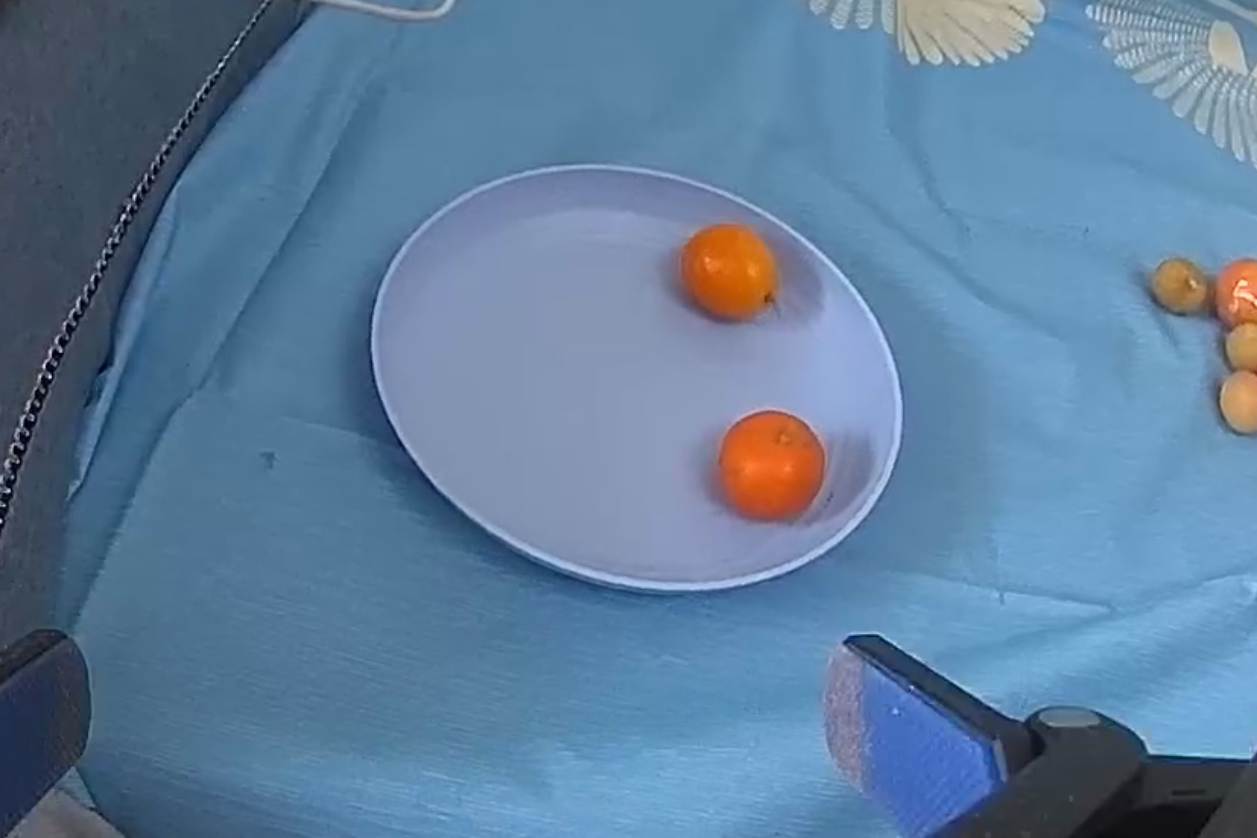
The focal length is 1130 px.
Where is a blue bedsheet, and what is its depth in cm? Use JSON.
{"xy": [364, 730], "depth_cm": 31.9}
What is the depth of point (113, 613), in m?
0.336
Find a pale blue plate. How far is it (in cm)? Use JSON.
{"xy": [558, 393], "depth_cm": 40.2}
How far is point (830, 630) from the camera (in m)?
0.353
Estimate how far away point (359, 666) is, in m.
0.332
